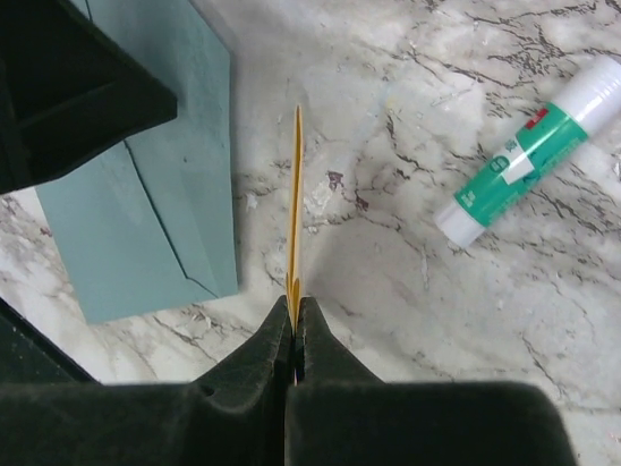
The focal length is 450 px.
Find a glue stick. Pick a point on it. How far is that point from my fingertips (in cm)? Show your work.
Where the fingertips would meet: pixel (301, 306), depth ≈ 14.9 cm
Glue stick: pixel (598, 92), depth ≈ 14.8 cm
Ahead = object depth - fingertip depth = 14.8 - 14.9 = -0.1 cm
Right of the fingertips ≈ 10.0 cm
Down from the fingertips ≈ -7.2 cm
Distance = sqrt(ahead^2 + right^2 + down^2) = sqrt((-0.1)^2 + 10.0^2 + (-7.2)^2) = 12.3 cm
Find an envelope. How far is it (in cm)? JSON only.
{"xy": [139, 219], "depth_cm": 25.5}
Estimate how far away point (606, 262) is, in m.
0.17
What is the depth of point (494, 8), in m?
0.17
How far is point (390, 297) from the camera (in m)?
0.21
